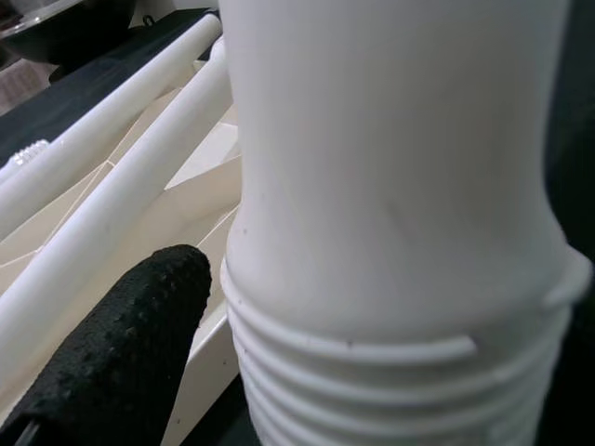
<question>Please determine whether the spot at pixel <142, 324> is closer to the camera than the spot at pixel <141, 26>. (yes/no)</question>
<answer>yes</answer>
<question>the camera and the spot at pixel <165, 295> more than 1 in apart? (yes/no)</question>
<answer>yes</answer>
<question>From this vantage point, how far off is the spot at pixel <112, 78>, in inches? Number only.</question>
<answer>21.7</answer>
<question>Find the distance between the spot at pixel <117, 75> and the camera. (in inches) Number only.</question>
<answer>21.5</answer>
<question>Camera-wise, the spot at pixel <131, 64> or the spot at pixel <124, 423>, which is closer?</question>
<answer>spot at pixel <124, 423></answer>
